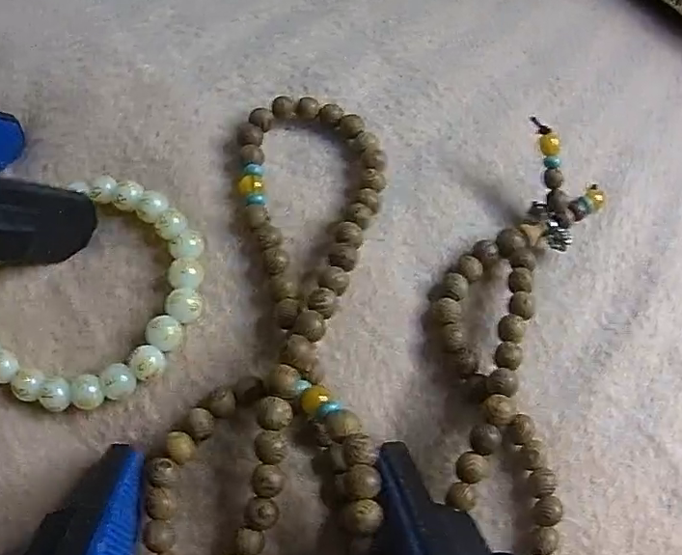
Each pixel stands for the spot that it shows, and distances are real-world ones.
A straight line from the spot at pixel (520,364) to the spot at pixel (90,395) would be 91 mm long.
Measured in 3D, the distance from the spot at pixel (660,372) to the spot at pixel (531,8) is 134 mm.
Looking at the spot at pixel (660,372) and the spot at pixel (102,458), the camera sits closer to the spot at pixel (102,458).
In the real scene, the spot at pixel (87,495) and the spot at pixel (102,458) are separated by 11 mm, point to point.
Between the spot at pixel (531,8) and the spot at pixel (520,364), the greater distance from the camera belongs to the spot at pixel (531,8).
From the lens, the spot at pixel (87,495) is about 88 mm away.
